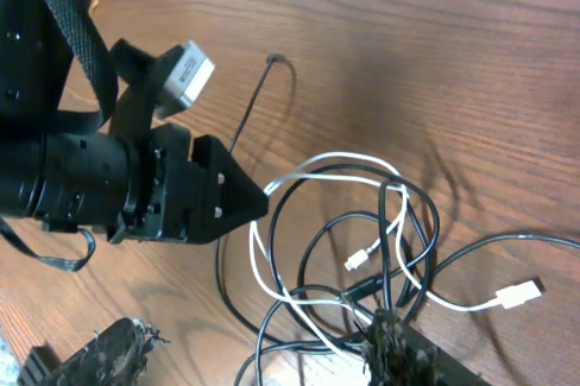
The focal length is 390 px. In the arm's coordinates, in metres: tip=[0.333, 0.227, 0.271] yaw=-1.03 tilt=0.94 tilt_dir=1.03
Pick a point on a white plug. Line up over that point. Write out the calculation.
White plug: at (515, 295)
Going straight down, the gripper lands at: (430, 358)
Error right in the image: about 0.068 m
Error up in the image: about 0.045 m
Image right, in the arm's axes = (cos(yaw), sin(yaw)) = (cos(-1.03), sin(-1.03)) = (0.515, -0.857)
Image up, in the arm's axes = (-sin(yaw), cos(yaw)) = (0.857, 0.515)
Move = error right * image right + error up * image up = 0.068 * (0.515, -0.857) + 0.045 * (0.857, 0.515) = (0.074, -0.035) m
Target = tip + move = (0.333, 0.227) + (0.074, -0.035) = (0.407, 0.192) m
Length of the move = sqrt(0.074^2 + (-0.035)^2) = 0.082 m
Lined up to begin with (within 0.02 m)? 0.082 >= 0.02, so no
